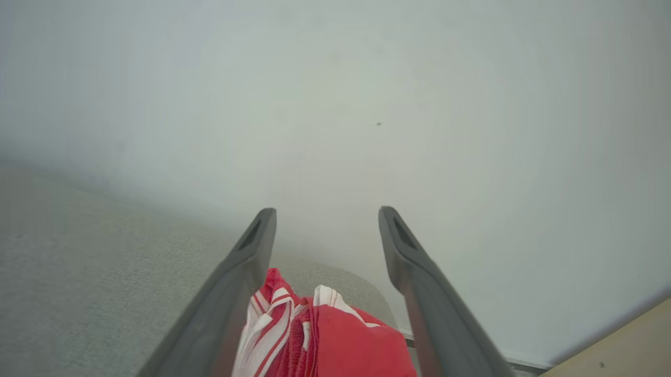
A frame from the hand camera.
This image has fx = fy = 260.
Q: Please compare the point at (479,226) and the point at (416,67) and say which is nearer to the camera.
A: The point at (416,67)
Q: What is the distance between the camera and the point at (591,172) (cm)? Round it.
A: 43 centimeters
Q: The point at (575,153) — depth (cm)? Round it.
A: 42 centimeters
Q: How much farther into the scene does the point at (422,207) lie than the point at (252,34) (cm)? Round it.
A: 13 centimeters
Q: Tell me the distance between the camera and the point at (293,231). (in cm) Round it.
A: 51 centimeters
